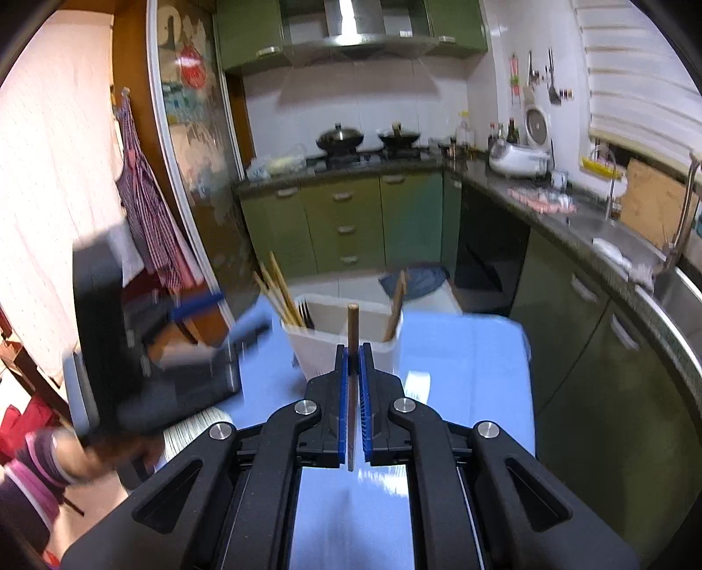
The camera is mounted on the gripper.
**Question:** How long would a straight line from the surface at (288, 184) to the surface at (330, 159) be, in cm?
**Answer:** Close to 35.6 centimetres.

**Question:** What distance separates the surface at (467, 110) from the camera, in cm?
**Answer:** Somewhere near 167.9 centimetres.

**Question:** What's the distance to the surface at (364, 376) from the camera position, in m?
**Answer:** Its depth is about 0.102 metres.

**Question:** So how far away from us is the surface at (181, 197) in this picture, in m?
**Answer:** Roughly 0.963 metres.

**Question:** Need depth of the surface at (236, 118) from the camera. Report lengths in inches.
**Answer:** I'd say 59.3 inches.

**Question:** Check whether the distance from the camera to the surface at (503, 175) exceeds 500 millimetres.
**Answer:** yes

